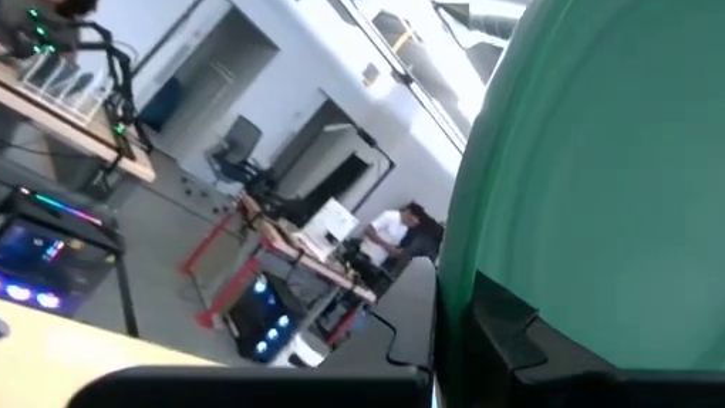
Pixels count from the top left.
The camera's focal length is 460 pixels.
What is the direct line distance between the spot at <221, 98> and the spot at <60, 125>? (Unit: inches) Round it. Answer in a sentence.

The distance separating the spot at <221, 98> and the spot at <60, 125> is roughly 104 in.

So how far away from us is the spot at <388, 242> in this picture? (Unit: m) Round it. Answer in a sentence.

From where the picture was taken, the spot at <388, 242> is about 4.36 m away.

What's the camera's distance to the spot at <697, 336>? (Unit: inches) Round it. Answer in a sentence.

The distance from the camera to the spot at <697, 336> is 6 in.

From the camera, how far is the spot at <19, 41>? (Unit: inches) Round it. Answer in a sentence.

From the viewpoint of this photo, the spot at <19, 41> is 86 in away.

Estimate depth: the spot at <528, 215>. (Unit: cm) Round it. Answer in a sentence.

The spot at <528, 215> lies at roughly 12 cm from the camera.

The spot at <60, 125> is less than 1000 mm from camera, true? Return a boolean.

False

